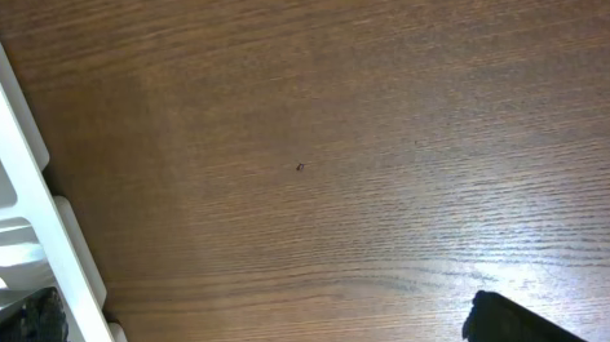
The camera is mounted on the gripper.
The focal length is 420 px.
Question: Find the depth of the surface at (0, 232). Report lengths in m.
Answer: Approx. 0.266 meters.

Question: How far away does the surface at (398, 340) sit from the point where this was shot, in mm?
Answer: Approx. 299 millimeters.

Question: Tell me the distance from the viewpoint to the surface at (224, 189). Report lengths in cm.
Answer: Approx. 25.9 centimeters.

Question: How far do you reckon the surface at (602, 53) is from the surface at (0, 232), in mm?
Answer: Approx. 375 millimeters.

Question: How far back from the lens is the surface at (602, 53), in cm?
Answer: Approx. 22.7 centimeters.

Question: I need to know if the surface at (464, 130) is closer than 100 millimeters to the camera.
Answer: No.

